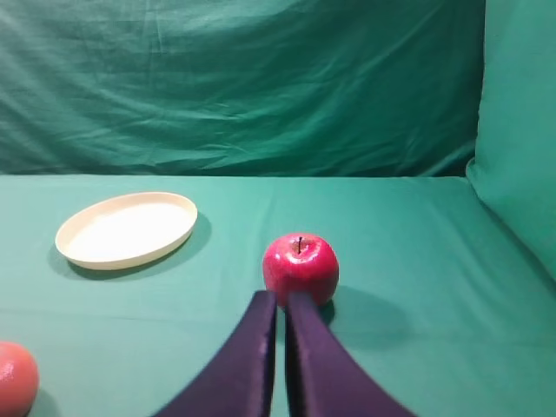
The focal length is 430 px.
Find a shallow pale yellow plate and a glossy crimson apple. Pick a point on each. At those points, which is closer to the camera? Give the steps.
Shallow pale yellow plate: pixel (127, 229), depth ≈ 61.8 cm
Glossy crimson apple: pixel (301, 267), depth ≈ 41.2 cm
Depths: 41.2 < 61.8
Closer: glossy crimson apple
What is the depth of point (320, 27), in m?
0.654
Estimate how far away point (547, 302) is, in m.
0.437
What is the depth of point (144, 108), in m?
0.768
